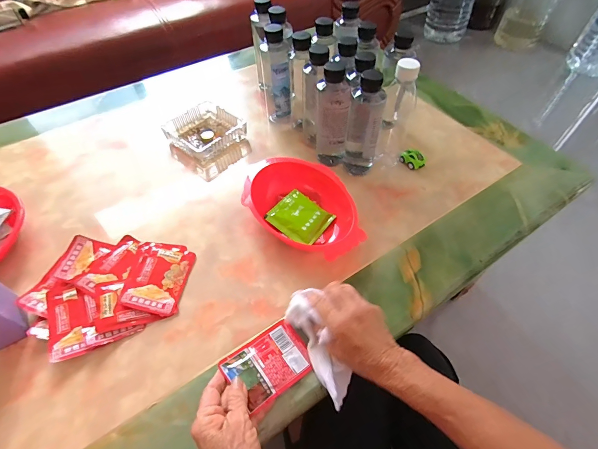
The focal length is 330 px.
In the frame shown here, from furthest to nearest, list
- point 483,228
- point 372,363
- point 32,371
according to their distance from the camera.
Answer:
point 483,228 → point 32,371 → point 372,363

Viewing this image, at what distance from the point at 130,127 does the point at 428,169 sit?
61.0 centimetres

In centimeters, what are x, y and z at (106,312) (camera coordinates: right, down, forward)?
(-24.9, 11.4, 42.3)

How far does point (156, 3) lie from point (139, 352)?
1.283 m

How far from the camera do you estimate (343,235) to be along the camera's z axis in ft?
1.562

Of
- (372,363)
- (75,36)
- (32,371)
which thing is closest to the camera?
(372,363)

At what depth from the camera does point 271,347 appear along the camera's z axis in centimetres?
40.3

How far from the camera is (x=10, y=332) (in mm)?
412

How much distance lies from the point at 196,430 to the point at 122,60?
1.223 meters

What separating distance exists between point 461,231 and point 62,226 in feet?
2.086

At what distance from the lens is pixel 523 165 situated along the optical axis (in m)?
0.594

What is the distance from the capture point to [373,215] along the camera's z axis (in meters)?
0.536

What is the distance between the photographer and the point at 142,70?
116.1cm

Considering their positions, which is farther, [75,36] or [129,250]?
[75,36]

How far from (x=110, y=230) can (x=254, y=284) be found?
248 millimetres

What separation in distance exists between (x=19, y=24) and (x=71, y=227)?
3.511ft

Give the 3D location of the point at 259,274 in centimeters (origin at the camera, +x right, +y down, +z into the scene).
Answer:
(-5.8, 7.3, 47.3)

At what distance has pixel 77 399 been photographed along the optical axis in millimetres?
378

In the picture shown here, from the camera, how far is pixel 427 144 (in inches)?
25.07

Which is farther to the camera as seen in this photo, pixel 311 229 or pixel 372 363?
pixel 311 229

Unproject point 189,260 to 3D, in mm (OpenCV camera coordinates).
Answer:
(-161, 52, 483)

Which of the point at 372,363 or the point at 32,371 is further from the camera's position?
the point at 32,371

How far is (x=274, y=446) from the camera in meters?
0.731
